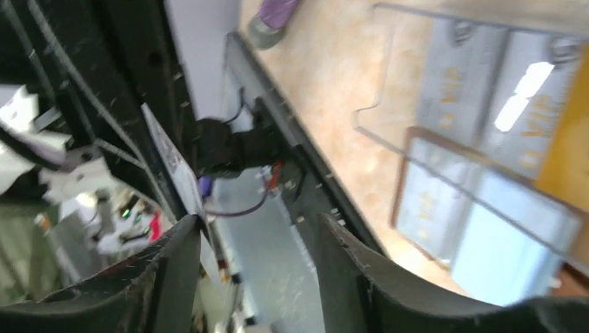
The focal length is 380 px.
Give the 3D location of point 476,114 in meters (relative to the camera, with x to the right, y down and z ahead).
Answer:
(0.131, -0.038, 0.281)

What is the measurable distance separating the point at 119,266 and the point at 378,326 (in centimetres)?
6.2

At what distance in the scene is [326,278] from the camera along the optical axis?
0.390 feet

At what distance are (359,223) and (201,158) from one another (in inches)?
9.45

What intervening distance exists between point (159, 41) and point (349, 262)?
14.0 centimetres

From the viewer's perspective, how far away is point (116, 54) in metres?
0.170

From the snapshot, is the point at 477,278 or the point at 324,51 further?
the point at 324,51

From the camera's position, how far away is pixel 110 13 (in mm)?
164

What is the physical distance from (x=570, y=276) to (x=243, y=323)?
0.816m

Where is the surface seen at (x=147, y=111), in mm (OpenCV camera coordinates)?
(-67, -25, 167)

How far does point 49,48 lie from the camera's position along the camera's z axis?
16.9 cm

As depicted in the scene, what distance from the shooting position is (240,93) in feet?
2.455

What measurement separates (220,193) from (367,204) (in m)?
0.674

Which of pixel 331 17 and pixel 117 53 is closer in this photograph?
pixel 117 53

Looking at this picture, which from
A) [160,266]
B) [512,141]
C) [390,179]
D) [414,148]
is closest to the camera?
[160,266]

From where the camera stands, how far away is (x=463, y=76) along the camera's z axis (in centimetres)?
28.7

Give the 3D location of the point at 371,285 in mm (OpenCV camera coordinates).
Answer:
(16, 25, 81)

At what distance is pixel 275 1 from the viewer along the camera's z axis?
0.475 meters

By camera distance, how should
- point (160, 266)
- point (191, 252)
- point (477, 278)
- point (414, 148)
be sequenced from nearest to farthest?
1. point (160, 266)
2. point (191, 252)
3. point (477, 278)
4. point (414, 148)

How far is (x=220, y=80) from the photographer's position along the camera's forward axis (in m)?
0.865

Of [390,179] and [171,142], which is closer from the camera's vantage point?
[171,142]

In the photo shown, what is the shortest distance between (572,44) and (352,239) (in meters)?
0.193

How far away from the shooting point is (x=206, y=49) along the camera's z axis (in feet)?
2.619
